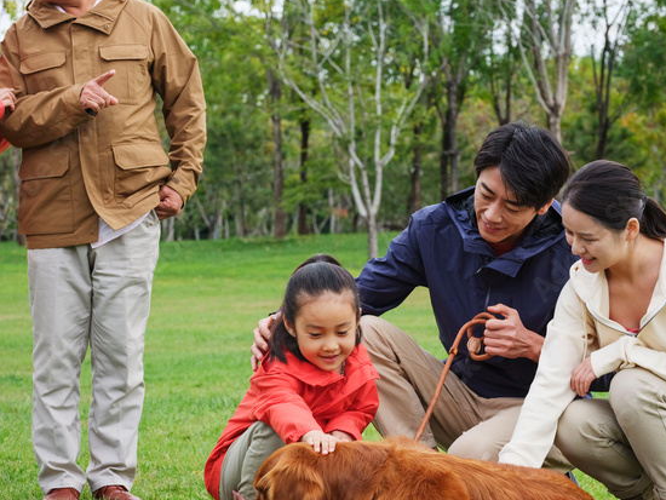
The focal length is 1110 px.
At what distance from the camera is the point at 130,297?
5.67 meters

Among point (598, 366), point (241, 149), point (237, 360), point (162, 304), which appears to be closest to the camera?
point (598, 366)

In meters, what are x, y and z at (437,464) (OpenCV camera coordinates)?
(0.38, 0.77, 4.00)

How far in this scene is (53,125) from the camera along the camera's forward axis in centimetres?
541

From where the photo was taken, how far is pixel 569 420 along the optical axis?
4.44m

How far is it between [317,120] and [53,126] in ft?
117

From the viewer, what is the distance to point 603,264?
4312 millimetres

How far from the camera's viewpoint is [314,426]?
162 inches

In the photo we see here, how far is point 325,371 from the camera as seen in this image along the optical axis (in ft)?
14.4

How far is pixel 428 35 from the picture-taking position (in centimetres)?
3623

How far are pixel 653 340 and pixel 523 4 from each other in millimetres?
32527

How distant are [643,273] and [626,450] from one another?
2.37ft

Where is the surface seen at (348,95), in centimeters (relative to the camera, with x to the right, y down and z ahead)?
(46, -478, 3428)

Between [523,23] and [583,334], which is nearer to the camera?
[583,334]

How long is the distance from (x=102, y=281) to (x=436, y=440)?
1862 millimetres

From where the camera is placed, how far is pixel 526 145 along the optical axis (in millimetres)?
4588

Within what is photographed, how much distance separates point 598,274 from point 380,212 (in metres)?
67.8

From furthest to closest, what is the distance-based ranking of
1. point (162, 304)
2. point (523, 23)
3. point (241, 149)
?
point (241, 149) > point (523, 23) > point (162, 304)

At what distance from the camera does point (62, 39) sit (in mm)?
5657

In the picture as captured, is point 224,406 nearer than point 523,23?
Yes

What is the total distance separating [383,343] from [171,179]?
153cm

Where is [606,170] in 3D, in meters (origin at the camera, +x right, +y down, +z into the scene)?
(1.05, -0.31, 4.28)

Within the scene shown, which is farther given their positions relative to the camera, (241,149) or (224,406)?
(241,149)
